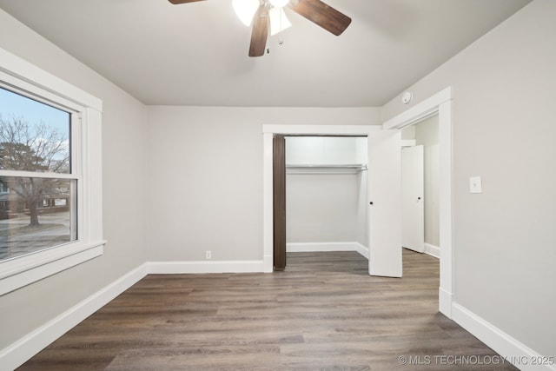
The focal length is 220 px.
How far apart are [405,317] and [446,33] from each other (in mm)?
2417

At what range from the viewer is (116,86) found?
2547 millimetres

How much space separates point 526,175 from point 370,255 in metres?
1.97

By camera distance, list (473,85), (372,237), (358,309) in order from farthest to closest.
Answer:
(372,237), (358,309), (473,85)

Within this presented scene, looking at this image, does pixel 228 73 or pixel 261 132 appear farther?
pixel 261 132

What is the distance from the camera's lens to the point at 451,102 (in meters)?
2.01

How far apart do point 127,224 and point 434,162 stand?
4.93 metres

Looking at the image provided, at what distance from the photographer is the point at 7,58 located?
4.83ft

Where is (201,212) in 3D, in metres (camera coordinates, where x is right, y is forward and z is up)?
(-1.11, 3.19, -0.39)

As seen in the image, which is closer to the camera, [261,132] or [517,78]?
[517,78]

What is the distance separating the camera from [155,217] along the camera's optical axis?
3.16 metres

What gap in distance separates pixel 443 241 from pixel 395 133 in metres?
1.53

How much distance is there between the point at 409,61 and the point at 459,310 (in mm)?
2283

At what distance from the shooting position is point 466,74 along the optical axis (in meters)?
1.87

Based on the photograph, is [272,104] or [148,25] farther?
[272,104]

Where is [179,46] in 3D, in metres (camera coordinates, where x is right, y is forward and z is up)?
(-0.81, 1.82, 1.14)

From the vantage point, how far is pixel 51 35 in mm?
1692

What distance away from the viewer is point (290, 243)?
4254 mm

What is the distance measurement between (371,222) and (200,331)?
7.97 feet

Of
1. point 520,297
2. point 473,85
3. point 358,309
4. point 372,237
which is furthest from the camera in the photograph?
point 372,237

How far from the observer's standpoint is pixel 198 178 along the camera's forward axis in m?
3.19

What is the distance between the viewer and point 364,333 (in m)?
1.86

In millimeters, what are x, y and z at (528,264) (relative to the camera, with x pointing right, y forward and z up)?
(1638, 1450, -517)
